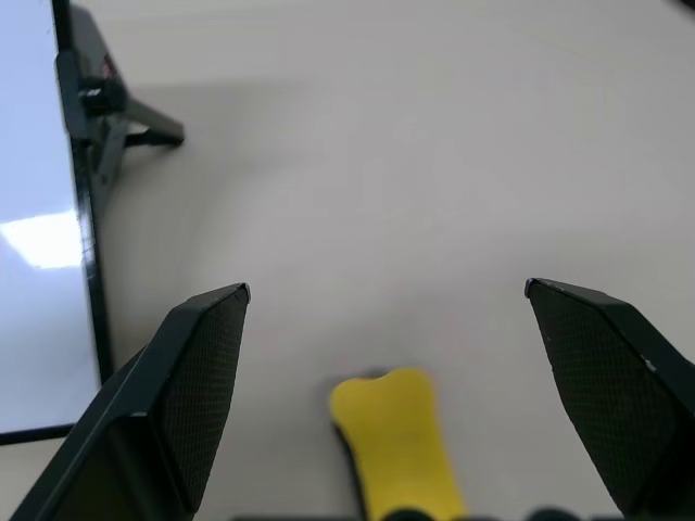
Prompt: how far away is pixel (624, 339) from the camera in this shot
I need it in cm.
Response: It's about 6.9 centimetres away.

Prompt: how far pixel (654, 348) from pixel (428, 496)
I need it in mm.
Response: Just about 117 millimetres.

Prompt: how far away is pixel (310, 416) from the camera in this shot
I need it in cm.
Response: It's about 18.5 centimetres away.

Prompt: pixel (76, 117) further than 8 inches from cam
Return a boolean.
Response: False

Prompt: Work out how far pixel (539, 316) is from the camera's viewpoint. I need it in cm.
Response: Estimated at 10.1 centimetres.

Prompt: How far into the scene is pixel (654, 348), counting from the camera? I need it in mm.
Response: 66 millimetres, roughly.

